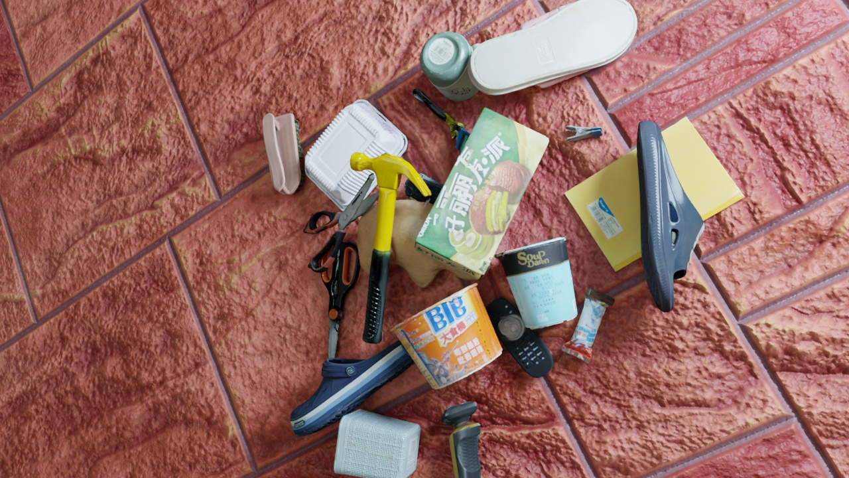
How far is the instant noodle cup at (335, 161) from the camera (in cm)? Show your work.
Edge pixels: (316, 186), (387, 118)
Physical size across the view ≈ 16.9 cm
Size in pixels = sqrt((387 - 316)^2 + (186 - 118)^2) = 98 px
Focal length ≈ 610 px
Depth = focal length * physical size / size in pixels = 610 * 16.9 / 98 = 105.2 cm
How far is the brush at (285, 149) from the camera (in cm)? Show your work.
Edge pixels: (278, 115), (289, 194)
Physical size across the view ≈ 14.3 cm
Size in pixels = sqrt((289 - 278)^2 + (194 - 115)^2) = 80 px
Depth = focal length * physical size / size in pixels = 610 * 14.3 / 80 = 109.0 cm
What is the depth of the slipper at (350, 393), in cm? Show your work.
Edge pixels: (291, 425), (399, 341)
Physical size across the view ≈ 22.2 cm
Size in pixels = sqrt((399 - 291)^2 + (425 - 341)^2) = 137 px
Depth = focal length * physical size / size in pixels = 610 * 22.2 / 137 = 98.8 cm
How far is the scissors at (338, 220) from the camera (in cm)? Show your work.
Edge pixels: (373, 174), (308, 266)
Physical size across the view ≈ 18.9 cm
Size in pixels = sqrt((373 - 308)^2 + (266 - 174)^2) = 113 px
Depth = focal length * physical size / size in pixels = 610 * 18.9 / 113 = 102.0 cm
